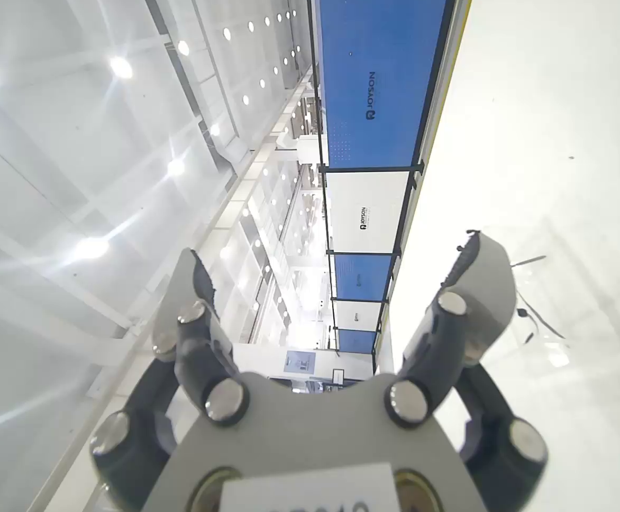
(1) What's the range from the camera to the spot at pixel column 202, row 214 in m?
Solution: Close to 5.13 m.
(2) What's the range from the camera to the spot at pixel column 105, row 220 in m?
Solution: The depth is 3.51 m.
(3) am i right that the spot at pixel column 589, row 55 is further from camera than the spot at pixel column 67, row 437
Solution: Nope
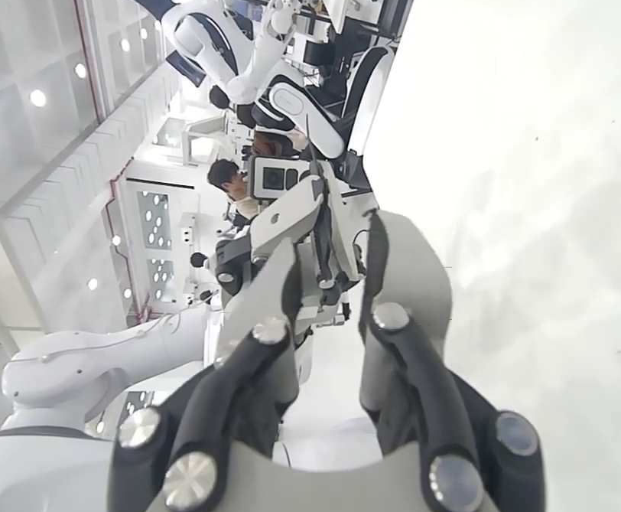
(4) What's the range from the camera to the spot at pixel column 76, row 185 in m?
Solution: Close to 4.81 m.
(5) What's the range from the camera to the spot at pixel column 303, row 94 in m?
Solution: The depth is 1.61 m.
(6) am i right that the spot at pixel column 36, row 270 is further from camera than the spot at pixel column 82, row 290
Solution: Nope
